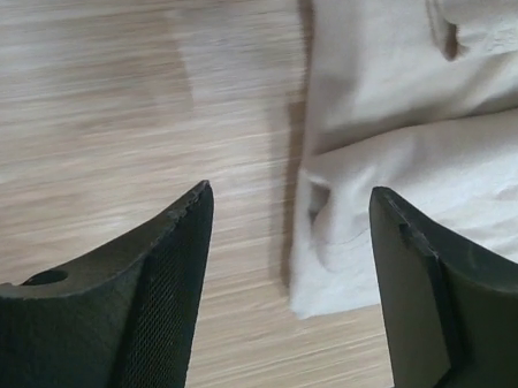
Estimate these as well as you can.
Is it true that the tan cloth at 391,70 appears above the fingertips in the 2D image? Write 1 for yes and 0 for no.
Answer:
1
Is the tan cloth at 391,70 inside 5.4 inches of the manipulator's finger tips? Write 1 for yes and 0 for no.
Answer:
1
